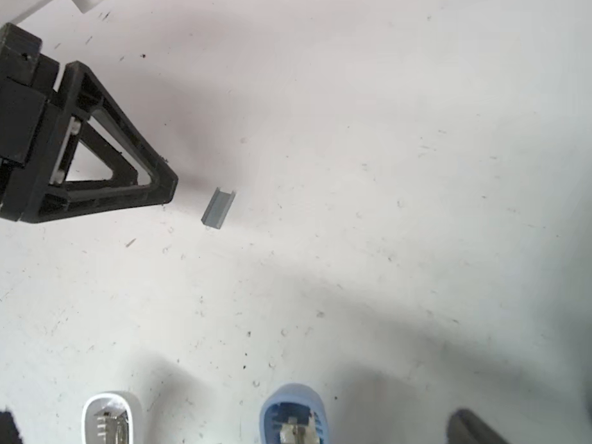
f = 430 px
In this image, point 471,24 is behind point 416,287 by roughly 8.6 cm.
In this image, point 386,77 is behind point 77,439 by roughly 8.8 cm.
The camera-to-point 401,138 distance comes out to 29.4 cm.
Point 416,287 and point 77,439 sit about 20.1 cm from each other.
